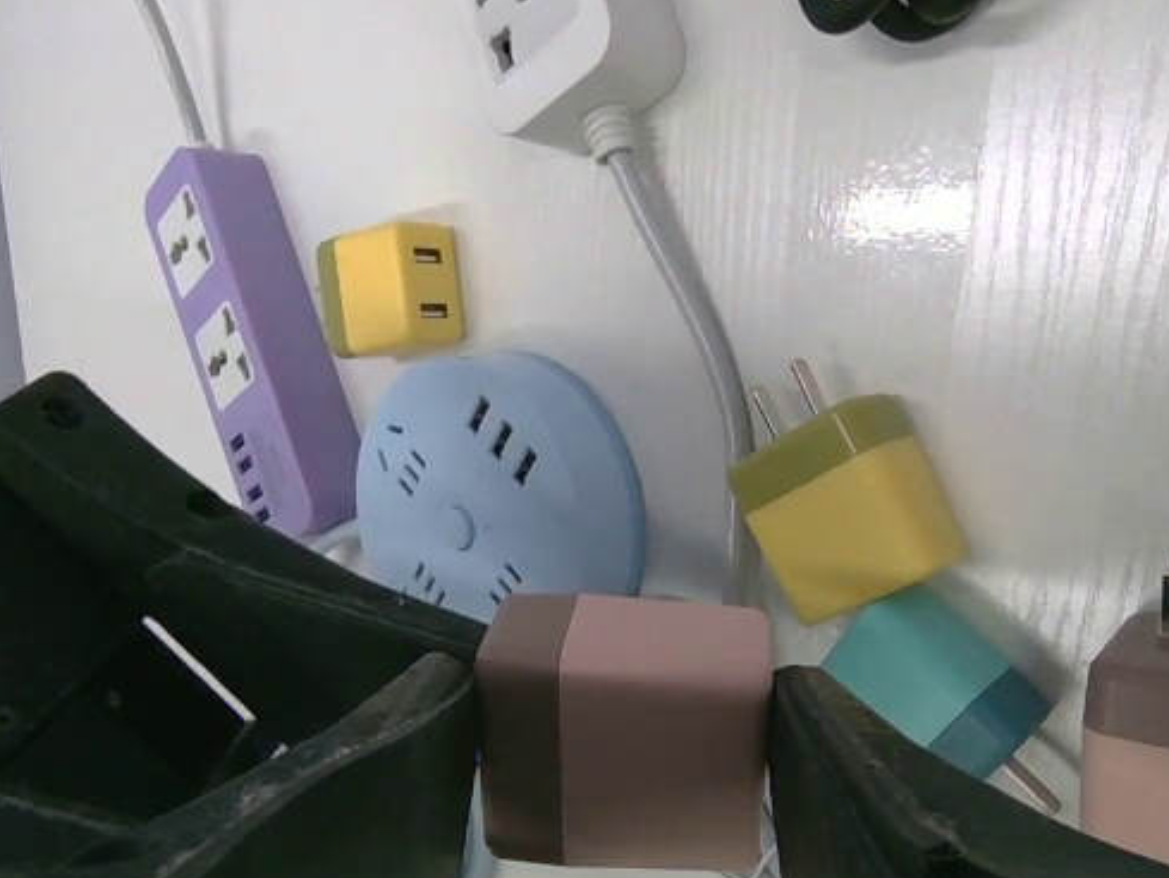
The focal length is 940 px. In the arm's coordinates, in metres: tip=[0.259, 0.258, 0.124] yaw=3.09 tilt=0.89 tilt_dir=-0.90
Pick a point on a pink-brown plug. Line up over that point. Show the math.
Pink-brown plug: at (622, 764)
Going straight down, the gripper lands at: (623, 677)
Gap right in the image ≈ 0.008 m
Gap up in the image ≈ -0.010 m
Image right, in the arm's axes = (cos(yaw), sin(yaw)) = (cos(3.09), sin(3.09)) = (-0.999, 0.052)
Image up, in the arm's axes = (-sin(yaw), cos(yaw)) = (-0.052, -0.999)
Move = gap right × image right + gap up × image up = 0.008 × (-0.999, 0.052) + (-0.010) × (-0.052, -0.999) = (-0.007, 0.010) m
Target = tip + move = (0.259, 0.258) + (-0.007, 0.010) = (0.252, 0.268) m
Distance to move = √((-0.007)² + 0.010²) = 0.012 m
Lined up before the move (within 0.02 m)? 0.012 < 0.02, so yes
